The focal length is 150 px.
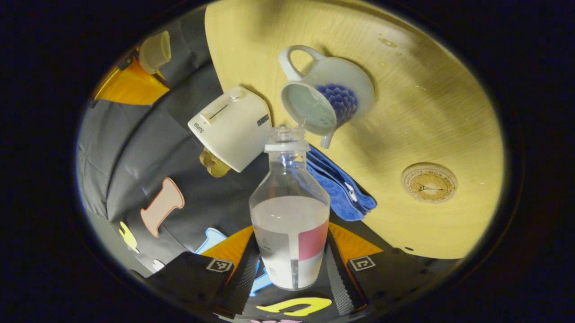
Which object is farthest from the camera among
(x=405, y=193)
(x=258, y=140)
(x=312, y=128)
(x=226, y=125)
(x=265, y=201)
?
(x=258, y=140)

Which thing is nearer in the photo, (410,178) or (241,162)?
(410,178)

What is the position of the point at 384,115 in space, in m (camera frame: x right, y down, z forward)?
(0.123, -0.072, 0.141)

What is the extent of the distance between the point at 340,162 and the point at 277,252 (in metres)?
0.254

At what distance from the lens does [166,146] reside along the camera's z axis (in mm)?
361

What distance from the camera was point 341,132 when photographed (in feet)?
0.749

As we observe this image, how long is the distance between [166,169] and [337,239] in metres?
0.529

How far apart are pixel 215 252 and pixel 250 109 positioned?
29.8 cm

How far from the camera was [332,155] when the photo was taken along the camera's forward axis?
11.86 inches

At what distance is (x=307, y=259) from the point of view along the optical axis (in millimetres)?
87

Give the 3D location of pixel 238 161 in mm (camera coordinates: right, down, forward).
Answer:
(-121, -10, 338)

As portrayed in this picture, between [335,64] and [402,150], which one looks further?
[402,150]

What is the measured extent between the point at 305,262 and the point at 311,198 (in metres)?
0.063

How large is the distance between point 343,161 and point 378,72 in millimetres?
213

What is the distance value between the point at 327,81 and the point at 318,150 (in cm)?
22.8

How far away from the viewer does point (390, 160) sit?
0.607 ft

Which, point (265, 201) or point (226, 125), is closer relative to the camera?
point (265, 201)

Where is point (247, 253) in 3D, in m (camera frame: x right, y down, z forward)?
(-0.029, 0.074, 0.083)

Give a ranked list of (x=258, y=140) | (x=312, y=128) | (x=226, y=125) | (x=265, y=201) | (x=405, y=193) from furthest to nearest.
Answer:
(x=258, y=140) → (x=226, y=125) → (x=405, y=193) → (x=312, y=128) → (x=265, y=201)

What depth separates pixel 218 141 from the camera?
265 mm

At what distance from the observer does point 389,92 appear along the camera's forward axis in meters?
0.113

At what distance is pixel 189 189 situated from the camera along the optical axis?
38.8 cm

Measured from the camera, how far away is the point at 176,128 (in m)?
0.366
